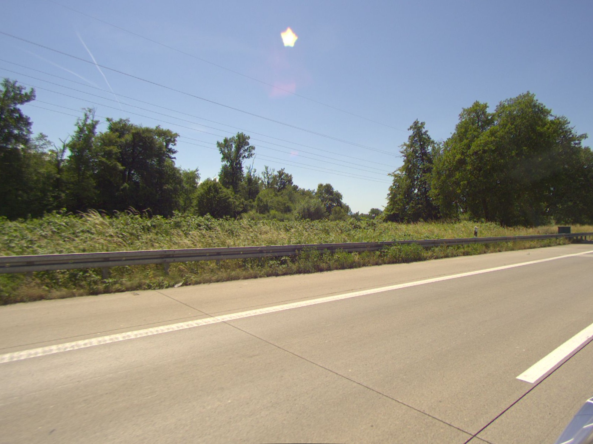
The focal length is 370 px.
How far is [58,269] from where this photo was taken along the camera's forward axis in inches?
306

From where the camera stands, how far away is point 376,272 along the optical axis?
10.3 meters

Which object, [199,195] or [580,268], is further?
[199,195]

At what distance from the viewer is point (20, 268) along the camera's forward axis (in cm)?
705

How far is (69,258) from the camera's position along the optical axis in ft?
25.4

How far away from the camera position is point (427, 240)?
52.2 ft

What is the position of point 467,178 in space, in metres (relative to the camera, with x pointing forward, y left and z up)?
(33.63, -15.85, 3.89)

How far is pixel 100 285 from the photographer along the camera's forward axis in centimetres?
743

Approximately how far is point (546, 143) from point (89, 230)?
38.3 m

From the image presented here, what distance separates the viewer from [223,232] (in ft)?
41.5

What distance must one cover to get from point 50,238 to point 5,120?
255 feet

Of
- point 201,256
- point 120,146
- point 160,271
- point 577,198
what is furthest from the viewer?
point 120,146

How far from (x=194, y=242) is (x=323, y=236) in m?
4.92

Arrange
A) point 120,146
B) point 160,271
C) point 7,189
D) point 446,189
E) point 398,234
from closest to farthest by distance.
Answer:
point 160,271
point 398,234
point 446,189
point 7,189
point 120,146

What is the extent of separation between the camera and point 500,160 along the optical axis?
105 feet

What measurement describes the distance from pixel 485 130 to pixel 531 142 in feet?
14.7

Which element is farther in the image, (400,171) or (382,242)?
(400,171)

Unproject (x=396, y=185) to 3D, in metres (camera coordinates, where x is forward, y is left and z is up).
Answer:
(51.48, -14.04, 5.01)

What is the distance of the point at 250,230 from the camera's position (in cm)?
1372

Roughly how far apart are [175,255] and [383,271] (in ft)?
18.7

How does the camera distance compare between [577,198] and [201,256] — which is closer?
[201,256]

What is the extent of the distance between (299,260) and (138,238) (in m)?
5.00

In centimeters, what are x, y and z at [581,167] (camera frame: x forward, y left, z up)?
(5622, -4429, 810)
